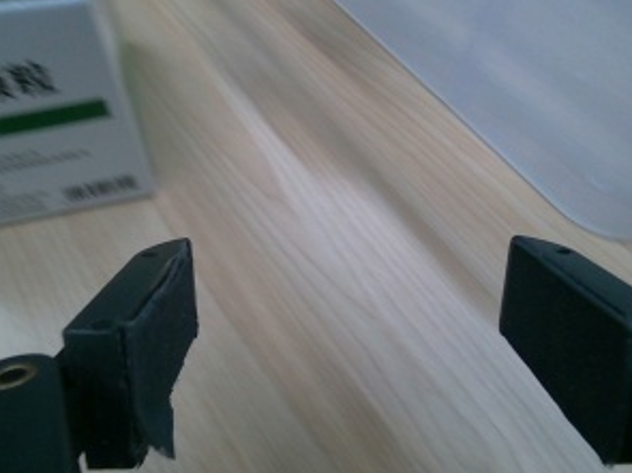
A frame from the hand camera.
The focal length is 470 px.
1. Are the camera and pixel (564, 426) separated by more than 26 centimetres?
nope
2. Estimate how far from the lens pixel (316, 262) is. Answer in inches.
roughly 6.2 inches
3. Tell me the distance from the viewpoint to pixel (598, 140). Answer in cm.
roughly 19.9 centimetres
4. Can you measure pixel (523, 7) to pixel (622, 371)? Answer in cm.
roughly 23.5 centimetres
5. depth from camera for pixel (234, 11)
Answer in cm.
roughly 22.1 centimetres
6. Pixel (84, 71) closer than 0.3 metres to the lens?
yep
